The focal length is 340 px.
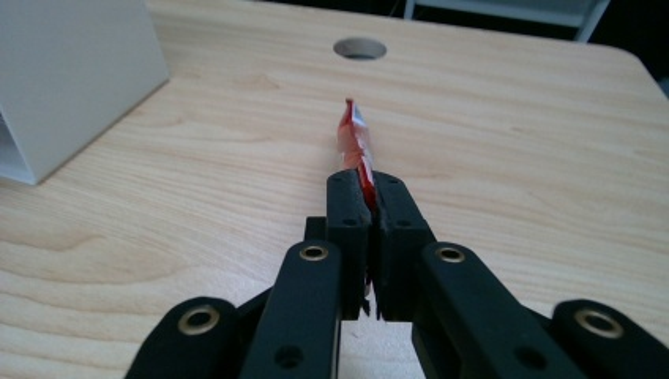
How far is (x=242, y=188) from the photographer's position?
0.630ft

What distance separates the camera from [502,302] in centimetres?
5.9

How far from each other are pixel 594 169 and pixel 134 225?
0.874 feet

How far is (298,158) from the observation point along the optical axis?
210 millimetres

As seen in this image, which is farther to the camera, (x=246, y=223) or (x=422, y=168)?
(x=422, y=168)

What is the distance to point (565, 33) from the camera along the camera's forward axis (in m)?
1.584

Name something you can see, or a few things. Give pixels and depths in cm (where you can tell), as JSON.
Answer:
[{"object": "thin red packet", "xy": [354, 142]}, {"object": "white wall", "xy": [71, 71], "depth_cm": 19.3}]

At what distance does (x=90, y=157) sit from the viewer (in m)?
0.206

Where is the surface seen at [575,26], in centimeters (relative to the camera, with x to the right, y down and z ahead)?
(105.2, -71.2, 148.4)

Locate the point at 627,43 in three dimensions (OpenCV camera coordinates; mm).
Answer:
(1262, -627, 1467)

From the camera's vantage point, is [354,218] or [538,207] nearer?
[354,218]

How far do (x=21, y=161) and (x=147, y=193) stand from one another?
8.4 cm

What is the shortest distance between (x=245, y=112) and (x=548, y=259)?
0.203m

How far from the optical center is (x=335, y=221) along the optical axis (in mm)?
82

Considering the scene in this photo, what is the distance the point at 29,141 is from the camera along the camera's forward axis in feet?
0.589

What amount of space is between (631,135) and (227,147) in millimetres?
275

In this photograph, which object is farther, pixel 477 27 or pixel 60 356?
pixel 477 27

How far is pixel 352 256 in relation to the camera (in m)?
0.081
